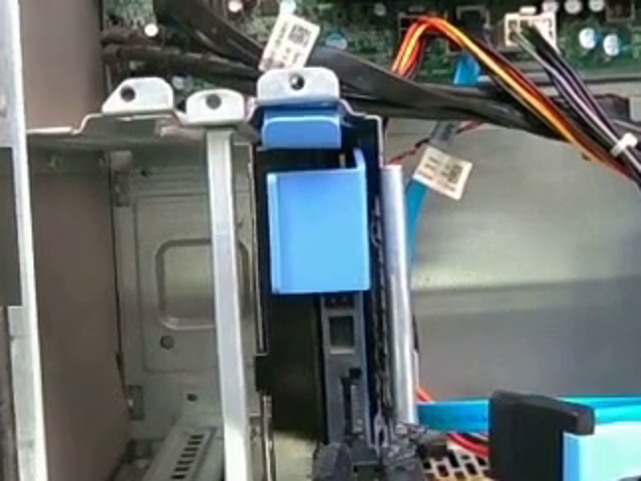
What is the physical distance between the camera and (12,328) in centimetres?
16.0

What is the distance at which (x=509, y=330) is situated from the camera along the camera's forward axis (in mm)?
330

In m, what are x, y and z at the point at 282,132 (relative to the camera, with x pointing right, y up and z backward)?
(-0.008, 0.023, -0.164)

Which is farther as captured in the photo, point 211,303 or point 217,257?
point 211,303

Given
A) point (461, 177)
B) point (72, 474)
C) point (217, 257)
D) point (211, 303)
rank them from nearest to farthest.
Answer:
point (217, 257)
point (72, 474)
point (461, 177)
point (211, 303)

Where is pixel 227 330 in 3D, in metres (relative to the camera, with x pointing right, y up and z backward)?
(-0.020, -0.019, -0.173)

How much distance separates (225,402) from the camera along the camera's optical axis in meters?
0.175

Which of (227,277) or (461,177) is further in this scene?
(461,177)

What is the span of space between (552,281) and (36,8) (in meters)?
0.224

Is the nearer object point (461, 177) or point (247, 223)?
point (247, 223)

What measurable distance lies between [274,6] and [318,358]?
16.9cm

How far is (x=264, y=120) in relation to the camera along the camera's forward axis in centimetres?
16.6

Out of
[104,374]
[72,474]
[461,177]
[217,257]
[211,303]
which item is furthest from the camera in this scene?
[211,303]

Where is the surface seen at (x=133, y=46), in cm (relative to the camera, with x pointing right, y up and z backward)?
(-6.4, 6.6, -26.3)

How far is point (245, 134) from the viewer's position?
6.77 inches

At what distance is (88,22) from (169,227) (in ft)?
0.292

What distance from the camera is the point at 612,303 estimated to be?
0.329m

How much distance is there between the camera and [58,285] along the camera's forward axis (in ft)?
0.798

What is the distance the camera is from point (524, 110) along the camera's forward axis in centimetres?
25.5

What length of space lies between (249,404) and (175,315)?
155 mm

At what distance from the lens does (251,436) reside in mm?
177

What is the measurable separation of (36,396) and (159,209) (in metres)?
0.167

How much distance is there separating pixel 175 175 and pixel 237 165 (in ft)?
0.504
